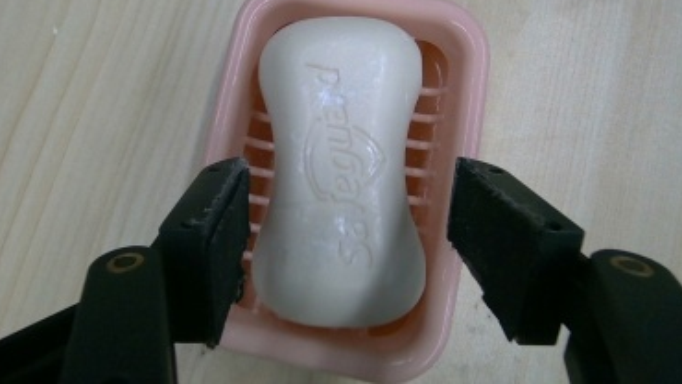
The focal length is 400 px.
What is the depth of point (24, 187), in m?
0.165
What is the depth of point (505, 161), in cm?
15.4
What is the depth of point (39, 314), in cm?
15.7
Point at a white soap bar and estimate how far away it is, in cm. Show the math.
Position in the image: (338, 252)
Opposite edges: (338, 17), (338, 325)
Size in the image = 325 - 17 = 308 px
Actual size ~ 8.9 cm
Distance from the camera = focal length * actual size / size in the image = 400 * 8.9 / 308 = 11.6 cm
